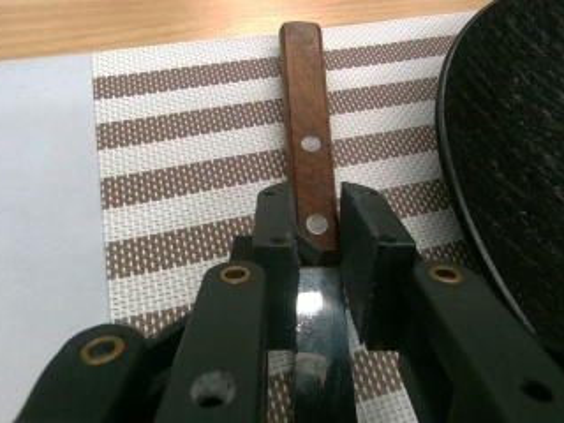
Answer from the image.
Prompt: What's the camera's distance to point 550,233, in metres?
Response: The distance from the camera to point 550,233 is 0.106 metres.

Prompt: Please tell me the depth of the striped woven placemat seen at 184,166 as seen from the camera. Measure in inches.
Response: From where the picture was taken, the striped woven placemat seen at 184,166 is about 4.9 inches away.

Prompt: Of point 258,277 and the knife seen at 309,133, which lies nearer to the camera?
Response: Checking point 258,277 against the knife seen at 309,133, the one with less depth is point 258,277.

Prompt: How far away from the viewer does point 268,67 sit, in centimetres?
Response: The distance between the lens and point 268,67 is 14.9 centimetres.

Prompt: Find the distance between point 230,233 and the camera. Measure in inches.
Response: Point 230,233 has a depth from the camera of 4.5 inches.

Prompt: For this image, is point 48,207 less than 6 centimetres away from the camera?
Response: no

